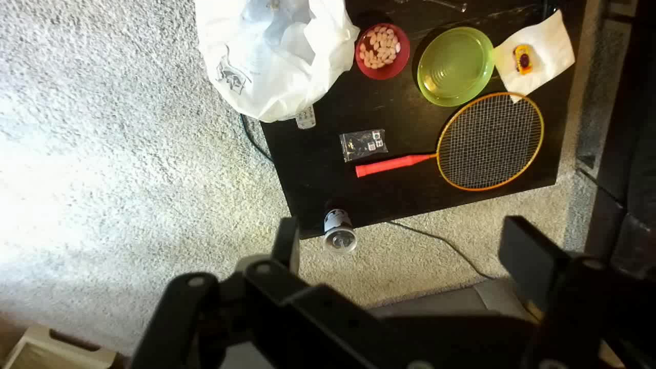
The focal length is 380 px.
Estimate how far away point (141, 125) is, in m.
1.297
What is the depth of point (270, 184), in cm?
148.3
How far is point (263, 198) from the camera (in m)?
1.515
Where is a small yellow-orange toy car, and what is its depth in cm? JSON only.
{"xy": [523, 59], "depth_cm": 90.5}
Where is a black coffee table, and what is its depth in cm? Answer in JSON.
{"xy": [318, 169], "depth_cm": 103.1}
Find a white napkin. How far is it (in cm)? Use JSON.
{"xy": [553, 43], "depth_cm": 89.0}
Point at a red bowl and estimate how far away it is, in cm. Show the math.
Location: (382, 51)
Edge pixels: (382, 23), (382, 79)
Size in pixels = 79 − 23 = 56 px
Physical size ≈ 12.4 cm
Depth = focal length × physical size ÷ size in pixels = 380 × 12.4 ÷ 56 = 84.1 cm
